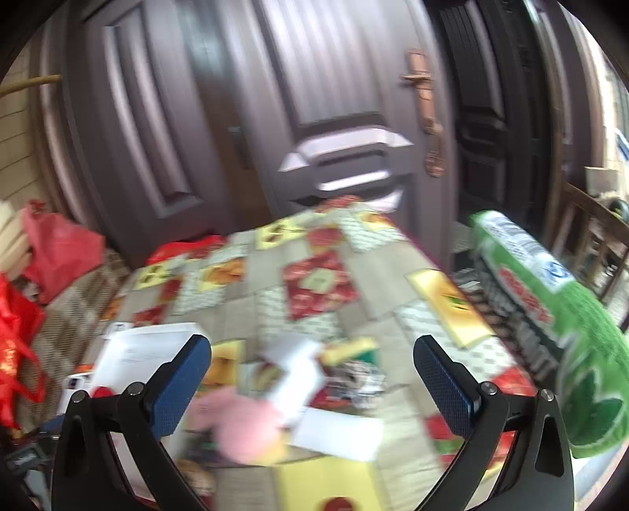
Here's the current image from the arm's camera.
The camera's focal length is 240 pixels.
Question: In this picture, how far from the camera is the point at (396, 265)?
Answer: Roughly 40.8 centimetres

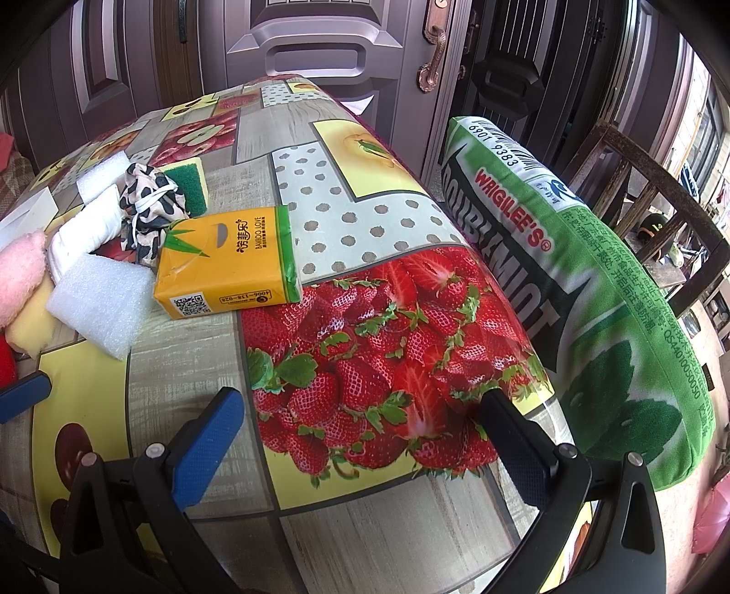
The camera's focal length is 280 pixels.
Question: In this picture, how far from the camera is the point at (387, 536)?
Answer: Roughly 7.9 centimetres

